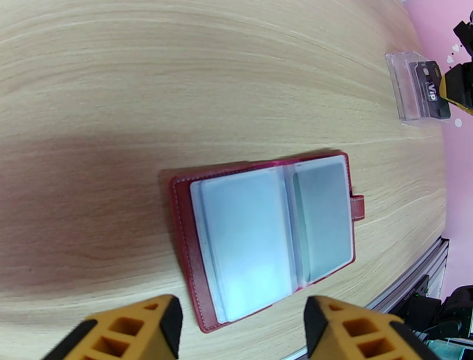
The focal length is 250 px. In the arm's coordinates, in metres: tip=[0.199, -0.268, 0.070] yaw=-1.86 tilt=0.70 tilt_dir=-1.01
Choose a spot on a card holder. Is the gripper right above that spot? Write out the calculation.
Card holder: at (265, 231)
Going straight down, the gripper lands at: (194, 269)
Error right in the picture: about 0.048 m
Error up in the picture: about 0.021 m
Picture right, in the arm's axes = (cos(yaw), sin(yaw)) = (cos(-1.86), sin(-1.86)) = (-0.285, -0.958)
Picture up, in the arm's axes = (-sin(yaw), cos(yaw)) = (0.958, -0.285)
Move = error right * picture right + error up * picture up = 0.048 * (-0.285, -0.958) + 0.021 * (0.958, -0.285) = (0.006, -0.052) m
Goal = tip + move = (0.199, -0.268) + (0.006, -0.052) = (0.205, -0.320) m
Length of the move = sqrt(0.006^2 + (-0.052)^2) = 0.052 m
Lined up (within 0.02 m)? 0.052 >= 0.02, so no
